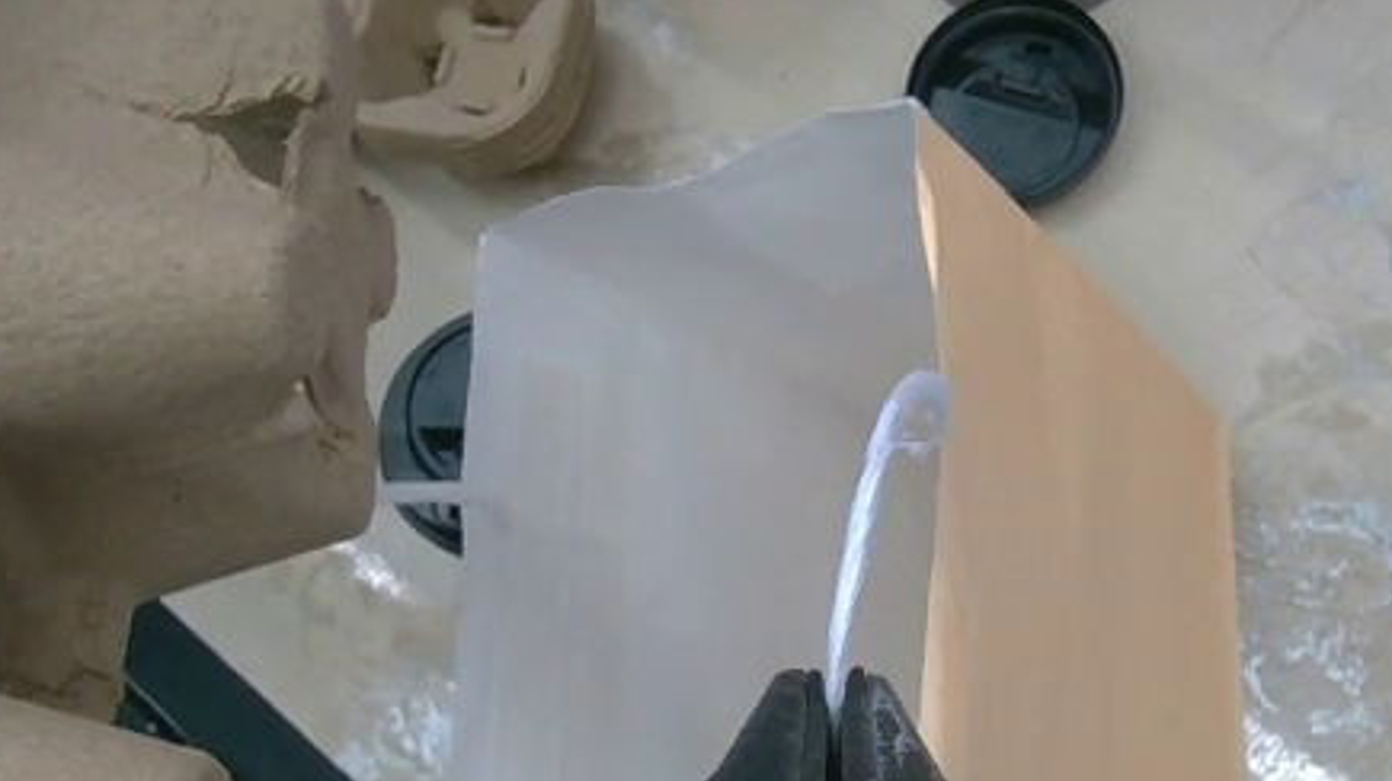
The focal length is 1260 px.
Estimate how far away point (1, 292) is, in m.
0.13
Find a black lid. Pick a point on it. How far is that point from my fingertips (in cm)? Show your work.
Where the fingertips would meet: pixel (839, 699), depth ≈ 14.9 cm
Black lid: pixel (1022, 78), depth ≈ 54.3 cm
Ahead = object depth − fingertip depth = 54.3 − 14.9 = 39.4 cm
Right of the fingertips ≈ 7.6 cm
Down from the fingertips ≈ -22.1 cm
Total distance = √(ahead² + right² + down²) = √(39.4² + 7.6² + (-22.1)²) = 45.8 cm
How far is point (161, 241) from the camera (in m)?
0.14
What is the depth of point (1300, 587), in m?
0.50
